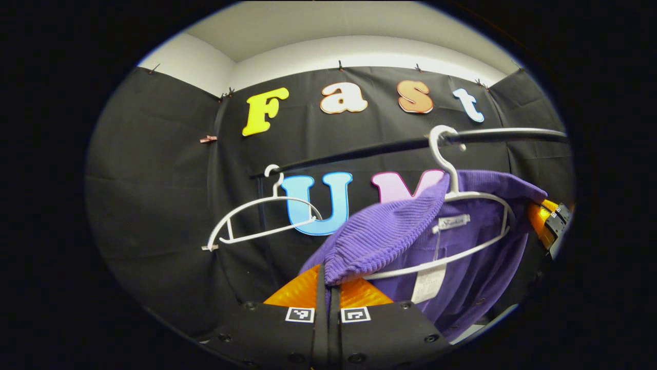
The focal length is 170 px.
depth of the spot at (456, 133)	13.9 centimeters
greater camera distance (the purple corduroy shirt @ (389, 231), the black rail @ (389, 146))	the black rail
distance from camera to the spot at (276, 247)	77.8 centimeters
